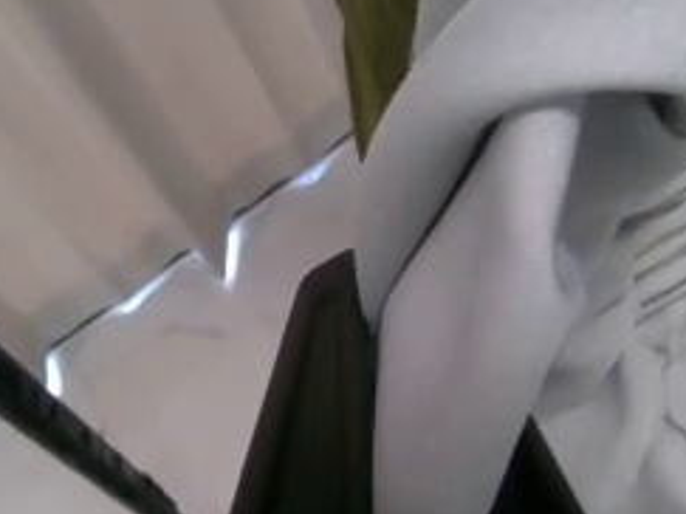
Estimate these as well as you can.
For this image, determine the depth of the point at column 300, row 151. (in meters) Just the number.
1.68
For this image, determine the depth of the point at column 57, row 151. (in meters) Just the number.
1.41
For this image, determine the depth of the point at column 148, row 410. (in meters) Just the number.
1.52
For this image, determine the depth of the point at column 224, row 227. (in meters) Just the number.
1.66
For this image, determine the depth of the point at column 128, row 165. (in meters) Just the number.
1.47
